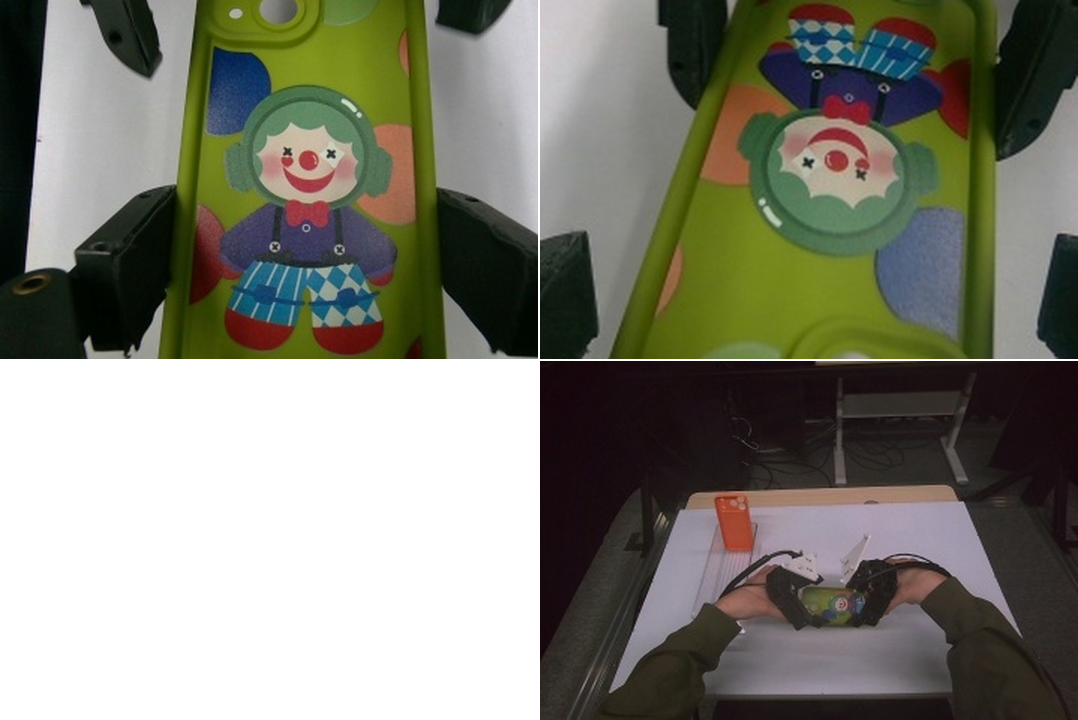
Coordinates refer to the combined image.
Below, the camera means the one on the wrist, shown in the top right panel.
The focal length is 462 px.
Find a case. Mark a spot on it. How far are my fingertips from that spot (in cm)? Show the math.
Where the fingertips would meet: pixel (817, 245), depth ≈ 11.2 cm
Case: pixel (826, 283), depth ≈ 8.6 cm
Ahead = object depth - fingertip depth = 8.6 - 11.2 = -2.6 cm
Right of the fingertips ≈ -0.1 cm
Down from the fingertips ≈ 0.6 cm
Total distance = √(ahead² + right² + down²) = √((-2.6)² + (-0.1)² + 0.6²) = 2.7 cm
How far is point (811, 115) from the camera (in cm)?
10.1
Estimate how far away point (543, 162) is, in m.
0.192
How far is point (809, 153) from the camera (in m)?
0.097
